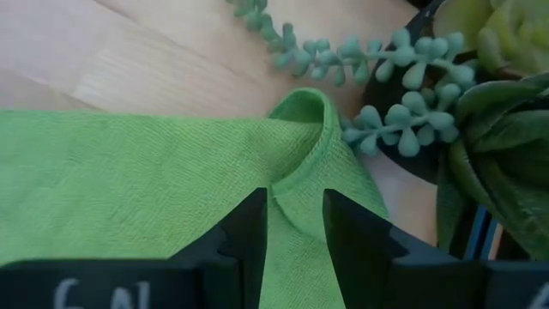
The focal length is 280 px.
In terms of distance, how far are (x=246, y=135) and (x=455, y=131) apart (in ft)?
0.306

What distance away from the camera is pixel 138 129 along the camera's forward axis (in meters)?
0.130

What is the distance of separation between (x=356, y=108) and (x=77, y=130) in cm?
14.6

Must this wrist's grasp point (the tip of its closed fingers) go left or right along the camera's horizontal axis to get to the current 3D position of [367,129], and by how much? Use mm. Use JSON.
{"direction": "right", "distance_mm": 34}

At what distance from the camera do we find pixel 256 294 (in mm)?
78

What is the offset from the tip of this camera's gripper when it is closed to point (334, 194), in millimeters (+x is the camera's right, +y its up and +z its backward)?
(11, 4, 7)

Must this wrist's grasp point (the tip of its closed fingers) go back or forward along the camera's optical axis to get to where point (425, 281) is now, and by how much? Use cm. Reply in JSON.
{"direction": "back", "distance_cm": 5.9}

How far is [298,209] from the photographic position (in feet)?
0.477

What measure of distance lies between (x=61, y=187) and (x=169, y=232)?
1.96 inches

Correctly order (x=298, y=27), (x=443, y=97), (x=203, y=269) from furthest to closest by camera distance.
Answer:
(x=298, y=27) > (x=443, y=97) > (x=203, y=269)

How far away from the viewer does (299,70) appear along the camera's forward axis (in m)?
0.156

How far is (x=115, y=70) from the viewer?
0.136m

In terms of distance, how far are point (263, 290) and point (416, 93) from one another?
0.405 feet

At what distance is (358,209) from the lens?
3.28 inches

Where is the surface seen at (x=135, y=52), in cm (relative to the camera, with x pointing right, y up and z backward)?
(-7.0, 5.1, -13.9)

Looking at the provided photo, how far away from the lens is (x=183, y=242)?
137 mm

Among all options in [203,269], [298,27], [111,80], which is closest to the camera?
[203,269]

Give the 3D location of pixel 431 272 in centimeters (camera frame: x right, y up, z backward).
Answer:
(2.7, -2.0, -4.7)

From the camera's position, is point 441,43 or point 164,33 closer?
point 441,43

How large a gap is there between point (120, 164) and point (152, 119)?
0.025 m

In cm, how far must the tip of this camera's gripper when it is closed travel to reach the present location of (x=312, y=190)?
3.3

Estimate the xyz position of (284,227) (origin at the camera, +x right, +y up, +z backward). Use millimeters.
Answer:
(5, -39, -154)

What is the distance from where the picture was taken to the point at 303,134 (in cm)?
14.4

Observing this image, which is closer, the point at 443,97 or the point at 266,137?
the point at 443,97

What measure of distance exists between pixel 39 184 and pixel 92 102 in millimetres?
43

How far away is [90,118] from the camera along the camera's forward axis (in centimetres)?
12.5

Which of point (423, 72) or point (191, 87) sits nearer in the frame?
point (423, 72)
